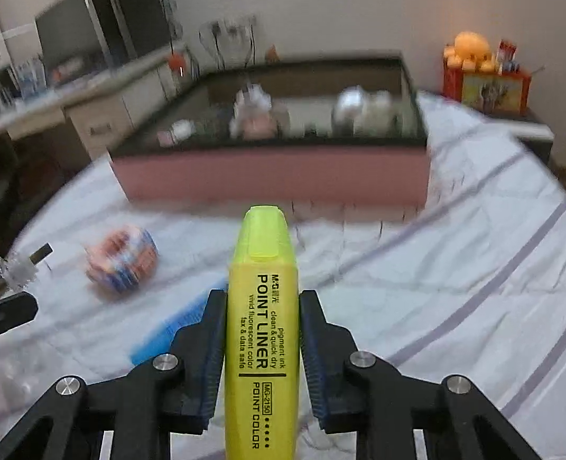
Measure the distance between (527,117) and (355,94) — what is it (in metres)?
1.099

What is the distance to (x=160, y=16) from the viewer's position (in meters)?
1.101

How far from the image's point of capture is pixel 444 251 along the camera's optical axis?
7.48 inches

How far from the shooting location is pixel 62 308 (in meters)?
0.203

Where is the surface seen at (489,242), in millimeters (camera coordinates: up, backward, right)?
(-10, -187, 138)

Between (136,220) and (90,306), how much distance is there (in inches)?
3.84

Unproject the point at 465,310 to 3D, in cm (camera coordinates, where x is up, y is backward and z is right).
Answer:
(-4.5, -15.6, 10.1)

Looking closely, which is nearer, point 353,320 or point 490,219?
point 353,320

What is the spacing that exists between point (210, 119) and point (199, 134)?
0.151ft

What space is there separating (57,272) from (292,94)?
35.6 centimetres

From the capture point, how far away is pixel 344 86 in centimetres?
39.3

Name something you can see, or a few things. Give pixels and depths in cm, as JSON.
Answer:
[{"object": "yellow highlighter", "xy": [262, 349], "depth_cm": 9.8}, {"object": "red box", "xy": [486, 79], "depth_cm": 89.6}, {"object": "pink block toy", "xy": [122, 261], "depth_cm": 20.4}]

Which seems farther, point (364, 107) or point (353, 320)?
point (364, 107)

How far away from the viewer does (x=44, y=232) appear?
0.286 metres

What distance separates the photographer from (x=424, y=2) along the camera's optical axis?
94.1 cm

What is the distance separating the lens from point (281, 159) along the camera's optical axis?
23.4 cm

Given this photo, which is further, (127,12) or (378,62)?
(127,12)

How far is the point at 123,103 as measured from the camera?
95.8 cm
